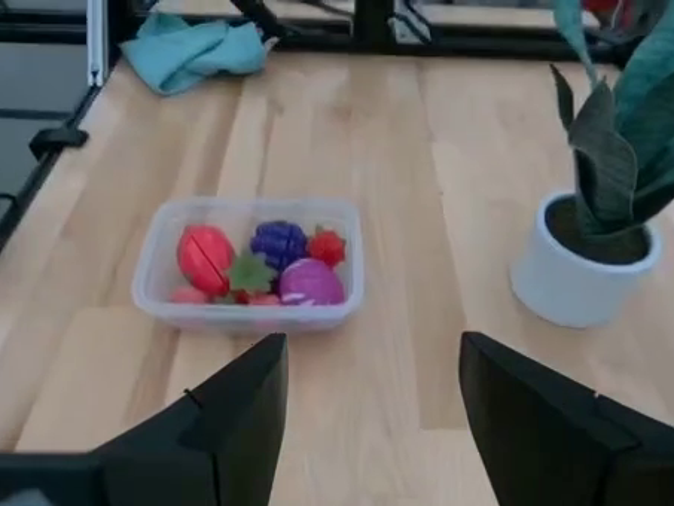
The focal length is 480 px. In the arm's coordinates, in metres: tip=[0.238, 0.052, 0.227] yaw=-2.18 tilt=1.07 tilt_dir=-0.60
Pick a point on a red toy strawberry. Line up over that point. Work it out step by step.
Red toy strawberry: pixel (326, 244)
Where the gripper would land: below the image
Offset right in the image: about -0.013 m
Offset up in the image: about 0.220 m
Image right, in the arm's axes = (cos(yaw), sin(yaw)) = (cos(-2.18), sin(-2.18)) = (-0.572, -0.820)
Image up, in the arm's axes = (-sin(yaw), cos(yaw)) = (0.820, -0.572)
Move = offset right * image right + offset up * image up = -0.013 * (-0.572, -0.820) + 0.220 * (0.820, -0.572) = (0.188, -0.115) m
New position = tip + move = (0.238, 0.052) + (0.188, -0.115) = (0.426, -0.063) m
Distance to move = sqrt(0.188^2 + (-0.115)^2) = 0.220 m
Already lined up (within 0.02 m)? 0.220 >= 0.02, so no
